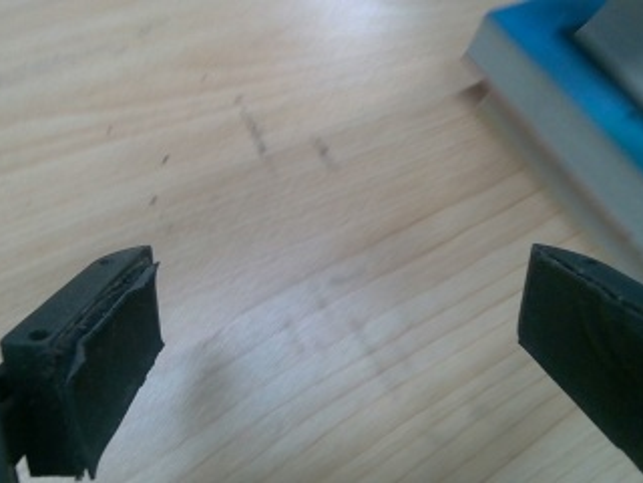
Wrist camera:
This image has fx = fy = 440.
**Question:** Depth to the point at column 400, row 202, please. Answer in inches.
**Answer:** About 6.4 inches.

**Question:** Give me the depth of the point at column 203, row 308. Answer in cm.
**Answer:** About 13.9 centimetres.

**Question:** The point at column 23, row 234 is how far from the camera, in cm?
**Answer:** About 14.4 centimetres.

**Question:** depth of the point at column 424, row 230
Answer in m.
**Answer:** About 0.158 metres.

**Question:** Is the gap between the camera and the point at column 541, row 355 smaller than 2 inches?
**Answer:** No.

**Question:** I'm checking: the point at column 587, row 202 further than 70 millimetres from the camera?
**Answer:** Yes.

